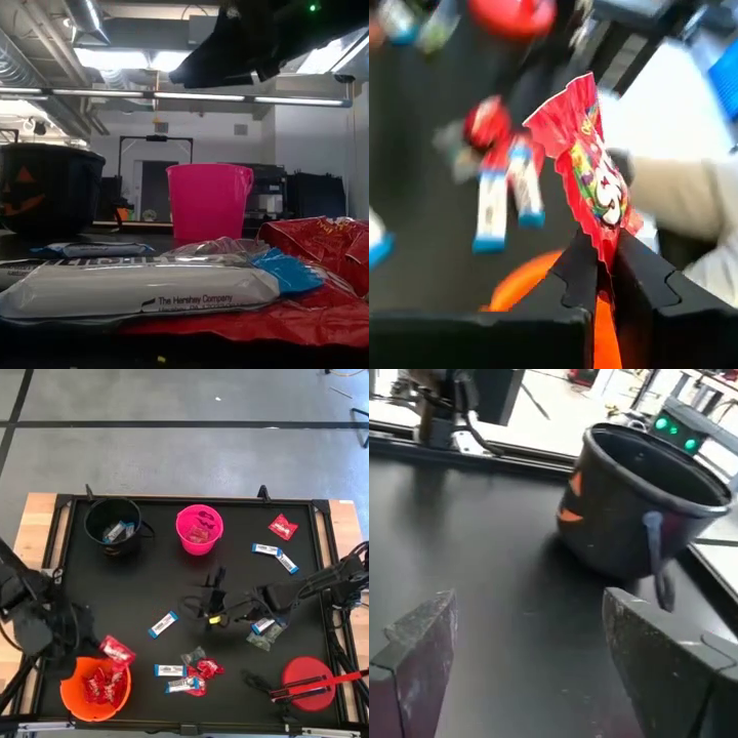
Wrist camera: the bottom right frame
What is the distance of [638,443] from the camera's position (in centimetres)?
46.4

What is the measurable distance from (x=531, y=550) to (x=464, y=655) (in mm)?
170

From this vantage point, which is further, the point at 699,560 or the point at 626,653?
the point at 699,560

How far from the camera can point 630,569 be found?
39.5 centimetres

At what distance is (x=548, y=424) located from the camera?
125.24 inches

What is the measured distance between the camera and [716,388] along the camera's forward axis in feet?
10.641

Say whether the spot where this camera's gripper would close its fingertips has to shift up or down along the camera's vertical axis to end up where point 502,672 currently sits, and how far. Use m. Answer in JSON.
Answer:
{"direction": "down", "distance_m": 0.081}

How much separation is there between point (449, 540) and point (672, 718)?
0.323 meters

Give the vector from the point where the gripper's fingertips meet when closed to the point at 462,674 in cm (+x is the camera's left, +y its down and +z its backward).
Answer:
(6.5, 7.9, -14.9)

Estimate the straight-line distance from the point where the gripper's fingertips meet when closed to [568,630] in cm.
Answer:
23.9

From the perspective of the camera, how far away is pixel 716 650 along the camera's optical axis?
0.073m

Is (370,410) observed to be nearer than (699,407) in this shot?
Yes

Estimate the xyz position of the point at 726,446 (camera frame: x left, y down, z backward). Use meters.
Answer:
(-1.481, -0.937, -3.179)

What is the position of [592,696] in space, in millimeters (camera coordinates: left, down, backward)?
(-33, 123, -297)

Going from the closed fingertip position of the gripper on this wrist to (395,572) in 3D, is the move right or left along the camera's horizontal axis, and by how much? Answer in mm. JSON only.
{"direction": "left", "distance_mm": 144}

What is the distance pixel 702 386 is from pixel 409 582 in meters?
3.940

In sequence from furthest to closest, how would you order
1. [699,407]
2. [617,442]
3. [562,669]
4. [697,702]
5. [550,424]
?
1. [699,407]
2. [550,424]
3. [617,442]
4. [562,669]
5. [697,702]

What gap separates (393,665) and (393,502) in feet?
1.189

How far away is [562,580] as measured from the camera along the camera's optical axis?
39.3cm

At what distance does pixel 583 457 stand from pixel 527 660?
0.220m

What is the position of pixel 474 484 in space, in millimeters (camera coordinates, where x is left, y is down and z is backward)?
(113, -100, -470)

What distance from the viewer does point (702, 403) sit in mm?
3610

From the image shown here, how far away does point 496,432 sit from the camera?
0.588m

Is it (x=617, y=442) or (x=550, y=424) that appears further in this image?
(x=550, y=424)

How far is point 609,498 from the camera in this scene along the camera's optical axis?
0.351m

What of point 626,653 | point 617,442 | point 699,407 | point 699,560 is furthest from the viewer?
point 699,407

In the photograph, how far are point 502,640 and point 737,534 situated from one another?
3091 millimetres
